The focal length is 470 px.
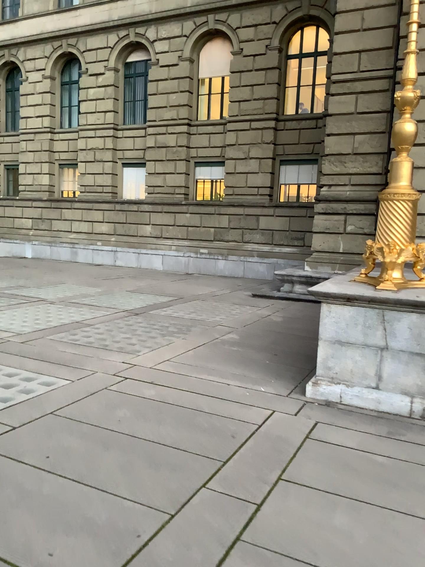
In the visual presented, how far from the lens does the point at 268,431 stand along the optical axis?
396 centimetres

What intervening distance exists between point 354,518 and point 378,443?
1171mm

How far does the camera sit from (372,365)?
15.3 feet

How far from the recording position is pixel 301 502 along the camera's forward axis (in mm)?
2945

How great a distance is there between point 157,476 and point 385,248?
316 cm

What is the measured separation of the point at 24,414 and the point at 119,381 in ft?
3.61

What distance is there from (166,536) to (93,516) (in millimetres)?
452

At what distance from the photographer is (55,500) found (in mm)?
2809

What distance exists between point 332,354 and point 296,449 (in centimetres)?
141

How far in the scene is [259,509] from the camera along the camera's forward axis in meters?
2.85

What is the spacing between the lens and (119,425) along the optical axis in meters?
3.90

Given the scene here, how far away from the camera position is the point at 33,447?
3457 millimetres

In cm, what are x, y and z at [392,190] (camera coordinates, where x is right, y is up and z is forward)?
(185, 89, 482)

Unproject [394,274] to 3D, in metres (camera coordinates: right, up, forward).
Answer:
(1.83, 0.03, 4.72)

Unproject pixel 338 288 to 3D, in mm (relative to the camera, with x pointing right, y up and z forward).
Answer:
(1288, -108, 4766)

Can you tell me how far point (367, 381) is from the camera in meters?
4.69

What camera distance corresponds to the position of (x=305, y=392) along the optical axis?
486 centimetres
